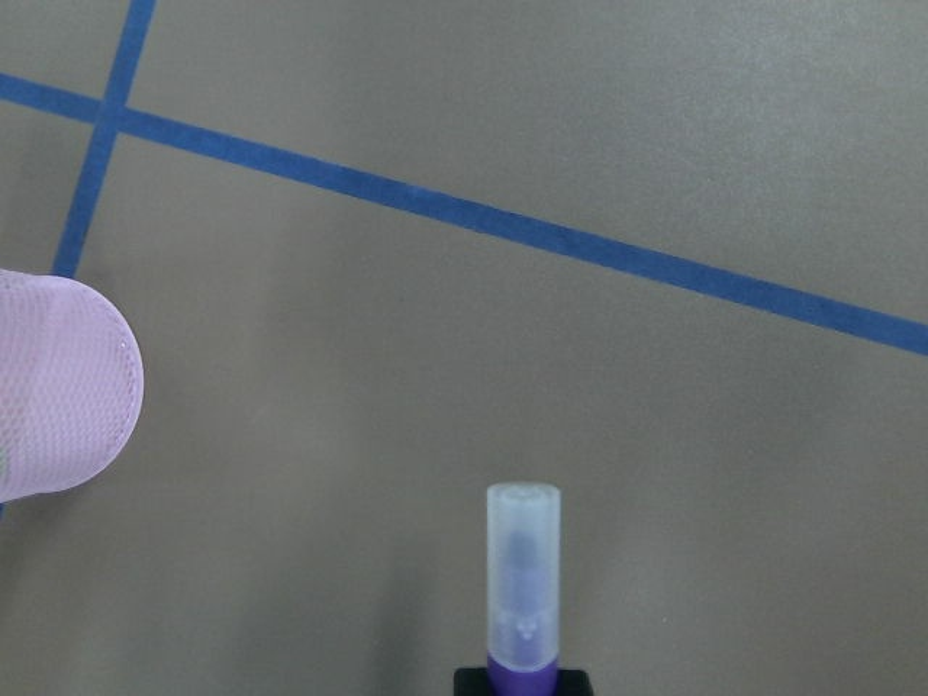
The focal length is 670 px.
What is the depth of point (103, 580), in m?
0.258
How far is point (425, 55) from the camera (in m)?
0.250
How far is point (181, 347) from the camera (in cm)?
25.6
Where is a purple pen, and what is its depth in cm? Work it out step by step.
Position in the image: (524, 511)
Edges: (487, 589), (557, 589)
Apparent size = 557 - 487 = 70 px
Actual size ≈ 1.6 cm
Distance = focal length · actual size / apparent size = 670 · 1.6 / 70 = 15.3 cm
